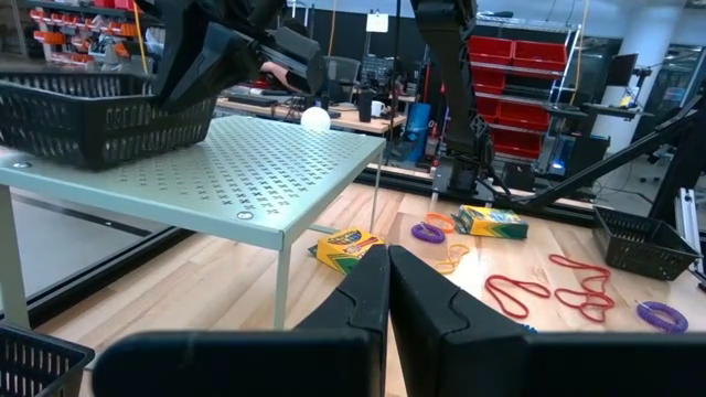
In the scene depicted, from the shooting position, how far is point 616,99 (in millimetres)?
3430

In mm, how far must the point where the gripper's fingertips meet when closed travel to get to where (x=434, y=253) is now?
426

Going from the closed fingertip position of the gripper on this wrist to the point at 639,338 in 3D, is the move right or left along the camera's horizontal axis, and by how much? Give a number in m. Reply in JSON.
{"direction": "right", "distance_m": 0.019}

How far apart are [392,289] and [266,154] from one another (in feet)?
0.912

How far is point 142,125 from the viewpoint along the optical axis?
0.274 meters

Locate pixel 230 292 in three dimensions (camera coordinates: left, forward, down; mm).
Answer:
(135, 382, 97)

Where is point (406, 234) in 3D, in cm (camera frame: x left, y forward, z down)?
(-8.0, 56.5, 5.1)

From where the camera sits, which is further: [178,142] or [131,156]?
[178,142]

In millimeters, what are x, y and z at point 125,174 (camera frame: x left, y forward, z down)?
(160, 246, -19)

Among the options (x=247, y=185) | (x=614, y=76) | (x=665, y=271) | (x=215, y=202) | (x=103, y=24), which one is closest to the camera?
(x=215, y=202)

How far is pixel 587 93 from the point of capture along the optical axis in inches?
139.12

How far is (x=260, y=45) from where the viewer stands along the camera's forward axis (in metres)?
0.279

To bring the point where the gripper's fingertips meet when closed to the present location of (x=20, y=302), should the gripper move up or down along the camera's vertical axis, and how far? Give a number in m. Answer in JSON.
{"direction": "down", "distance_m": 0.061}

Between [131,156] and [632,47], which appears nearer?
[131,156]

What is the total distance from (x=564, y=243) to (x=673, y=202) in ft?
0.731

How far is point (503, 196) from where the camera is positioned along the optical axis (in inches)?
28.55

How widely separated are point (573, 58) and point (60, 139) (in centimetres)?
428.4

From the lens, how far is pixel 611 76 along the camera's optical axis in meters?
3.343

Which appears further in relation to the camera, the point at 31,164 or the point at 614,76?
the point at 614,76

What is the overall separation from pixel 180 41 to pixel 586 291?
21.01 inches

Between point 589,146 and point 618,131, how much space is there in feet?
1.184

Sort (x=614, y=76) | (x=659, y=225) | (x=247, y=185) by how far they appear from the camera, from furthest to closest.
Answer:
(x=614, y=76), (x=659, y=225), (x=247, y=185)

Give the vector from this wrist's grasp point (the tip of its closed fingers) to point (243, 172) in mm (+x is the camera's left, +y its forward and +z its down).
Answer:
(99, 174, -42)

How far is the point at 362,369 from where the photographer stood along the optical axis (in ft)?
0.116

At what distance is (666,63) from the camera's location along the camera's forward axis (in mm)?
3361

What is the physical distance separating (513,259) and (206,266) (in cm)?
42.2

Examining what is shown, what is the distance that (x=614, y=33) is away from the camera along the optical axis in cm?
335.9
